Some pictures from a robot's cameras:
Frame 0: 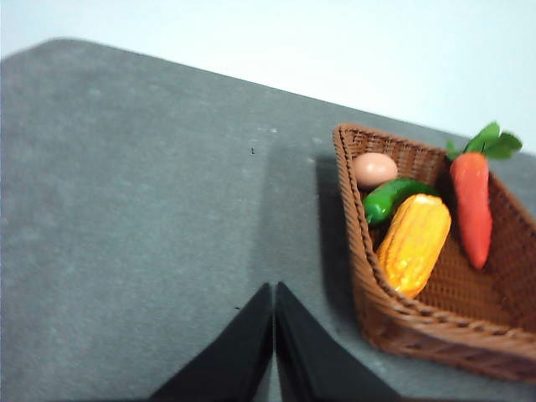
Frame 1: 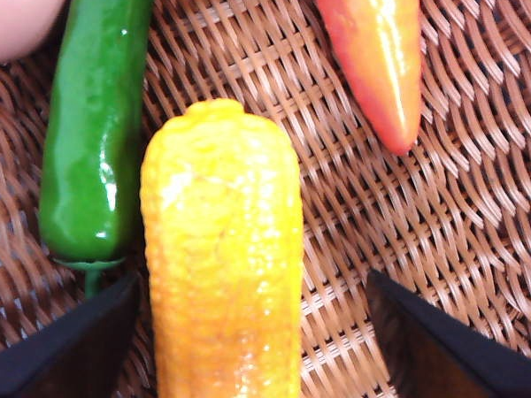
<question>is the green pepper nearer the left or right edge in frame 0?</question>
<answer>right</answer>
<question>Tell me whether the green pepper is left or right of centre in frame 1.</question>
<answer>left</answer>
